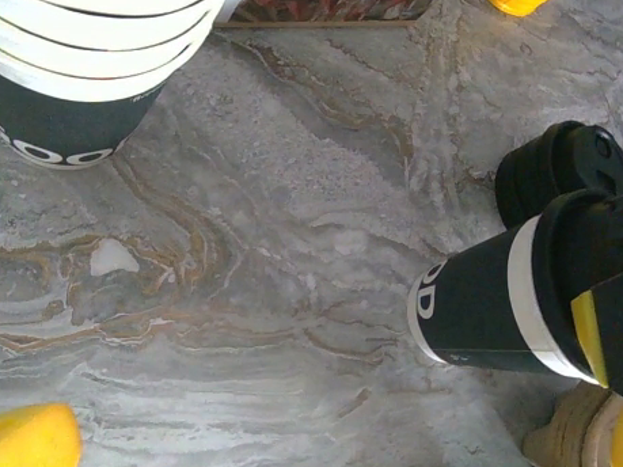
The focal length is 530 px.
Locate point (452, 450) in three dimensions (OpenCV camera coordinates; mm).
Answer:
(85, 130, 315)

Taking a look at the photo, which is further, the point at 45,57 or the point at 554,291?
the point at 554,291

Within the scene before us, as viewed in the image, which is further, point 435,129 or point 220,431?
point 435,129

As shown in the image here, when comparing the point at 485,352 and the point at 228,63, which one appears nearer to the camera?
the point at 485,352

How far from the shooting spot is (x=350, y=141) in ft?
1.109

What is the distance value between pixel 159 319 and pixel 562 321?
183 millimetres

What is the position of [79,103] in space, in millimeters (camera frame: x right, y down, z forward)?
(-76, -43, 178)

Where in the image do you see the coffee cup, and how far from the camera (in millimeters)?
(479, 310), 259 millimeters

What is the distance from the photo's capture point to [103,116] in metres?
0.194

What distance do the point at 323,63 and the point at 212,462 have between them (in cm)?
24.2

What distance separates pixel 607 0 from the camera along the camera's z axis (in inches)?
20.89

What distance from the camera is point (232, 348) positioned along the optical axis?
272 mm

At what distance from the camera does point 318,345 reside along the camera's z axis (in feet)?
0.962

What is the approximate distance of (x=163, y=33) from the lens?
149 mm

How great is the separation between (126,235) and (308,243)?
9.8 centimetres

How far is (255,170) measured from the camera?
303 mm

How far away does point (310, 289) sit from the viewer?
0.299m

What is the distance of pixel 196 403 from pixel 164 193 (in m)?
0.106
